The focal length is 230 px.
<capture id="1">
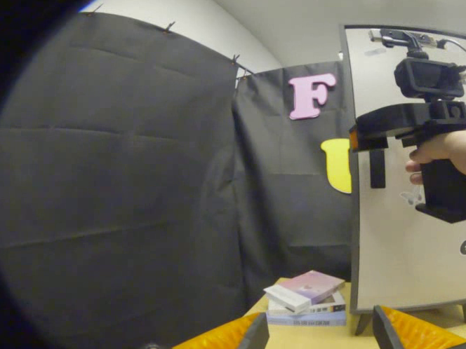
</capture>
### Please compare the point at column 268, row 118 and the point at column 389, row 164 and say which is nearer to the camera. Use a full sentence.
Between the point at column 268, row 118 and the point at column 389, row 164, the lens is nearest to the point at column 389, row 164.

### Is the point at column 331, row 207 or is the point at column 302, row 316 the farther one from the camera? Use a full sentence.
Between the point at column 331, row 207 and the point at column 302, row 316, the one lying at greater depth is the point at column 331, row 207.

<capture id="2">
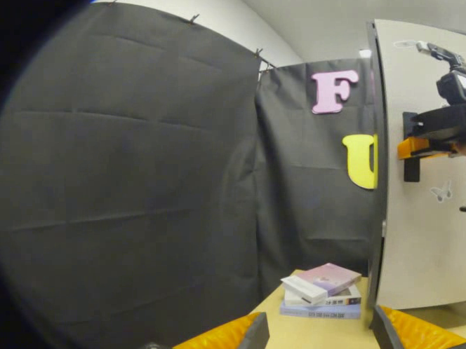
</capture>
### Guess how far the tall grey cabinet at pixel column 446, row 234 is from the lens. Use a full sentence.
From the lens, the tall grey cabinet at pixel column 446, row 234 is about 28.2cm away.

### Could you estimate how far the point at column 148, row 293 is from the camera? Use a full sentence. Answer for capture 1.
The depth of the point at column 148, row 293 is 72.6cm.

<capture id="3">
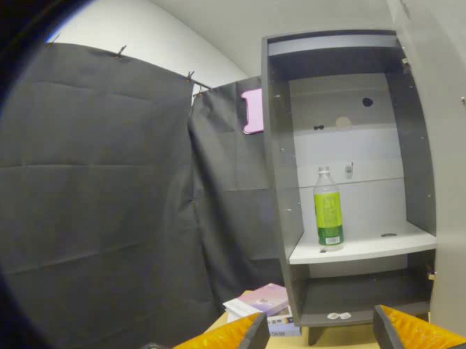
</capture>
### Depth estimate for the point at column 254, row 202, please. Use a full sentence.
From the look of it, the point at column 254, row 202 is 106.8cm from the camera.

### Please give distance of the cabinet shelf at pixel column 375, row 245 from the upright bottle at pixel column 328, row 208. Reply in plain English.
Straight-line distance, the cabinet shelf at pixel column 375, row 245 to the upright bottle at pixel column 328, row 208: 15.2cm.

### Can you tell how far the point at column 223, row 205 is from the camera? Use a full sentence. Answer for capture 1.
Measured from the camera, the point at column 223, row 205 is 109.9cm away.

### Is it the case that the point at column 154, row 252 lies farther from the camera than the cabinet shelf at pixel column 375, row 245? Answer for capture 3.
Yes

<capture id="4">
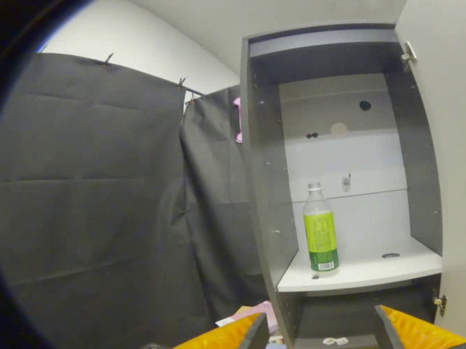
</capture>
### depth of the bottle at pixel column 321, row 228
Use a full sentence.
The photo places the bottle at pixel column 321, row 228 at a depth of 39.2cm.

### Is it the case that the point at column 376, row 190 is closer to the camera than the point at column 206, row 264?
Yes

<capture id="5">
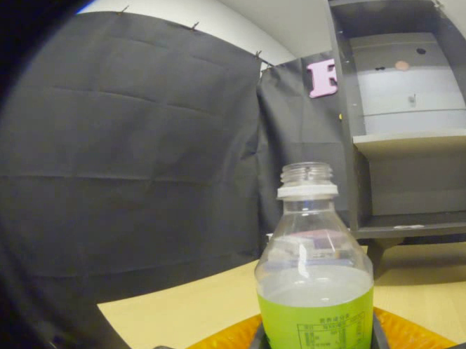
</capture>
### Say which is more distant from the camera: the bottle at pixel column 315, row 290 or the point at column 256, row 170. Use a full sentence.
Seen from the camera, of the bottle at pixel column 315, row 290 and the point at column 256, row 170 the further one is the point at column 256, row 170.

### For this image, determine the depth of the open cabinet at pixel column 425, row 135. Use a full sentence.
The open cabinet at pixel column 425, row 135 has a depth from the camera of 27.9cm.

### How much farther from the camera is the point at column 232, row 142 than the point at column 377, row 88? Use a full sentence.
Measured from the camera, the point at column 232, row 142 sits behind the point at column 377, row 88 by 57.4cm.

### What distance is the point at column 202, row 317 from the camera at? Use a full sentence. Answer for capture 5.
The point at column 202, row 317 has a depth from the camera of 31.5cm.

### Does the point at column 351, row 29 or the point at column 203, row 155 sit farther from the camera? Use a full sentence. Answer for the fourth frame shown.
As for the point at column 351, row 29 and the point at column 203, row 155, the farther away is the point at column 203, row 155.

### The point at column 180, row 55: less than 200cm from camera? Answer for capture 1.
Yes

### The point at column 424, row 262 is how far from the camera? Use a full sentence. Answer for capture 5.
From the lens, the point at column 424, row 262 is about 35.0cm away.

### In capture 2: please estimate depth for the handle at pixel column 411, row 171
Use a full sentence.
The distance between the lens and the handle at pixel column 411, row 171 is 32.7cm.

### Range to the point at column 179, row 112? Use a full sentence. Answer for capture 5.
The camera sees the point at column 179, row 112 at a depth of 99.4cm.

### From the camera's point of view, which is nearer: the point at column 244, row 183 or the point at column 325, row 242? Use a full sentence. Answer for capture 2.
Of the point at column 244, row 183 and the point at column 325, row 242, the shallower in depth is the point at column 325, row 242.

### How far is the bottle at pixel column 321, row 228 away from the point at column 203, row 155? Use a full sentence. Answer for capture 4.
A string stretched from the bottle at pixel column 321, row 228 to the point at column 203, row 155 would measure 89.1cm.

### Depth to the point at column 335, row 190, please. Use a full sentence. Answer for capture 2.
The point at column 335, row 190 lies at roughly 95.2cm from the camera.

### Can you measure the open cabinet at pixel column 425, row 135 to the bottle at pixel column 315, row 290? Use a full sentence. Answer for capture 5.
Going straight from the open cabinet at pixel column 425, row 135 to the bottle at pixel column 315, row 290 covers 38.4cm.

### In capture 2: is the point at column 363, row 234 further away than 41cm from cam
Yes

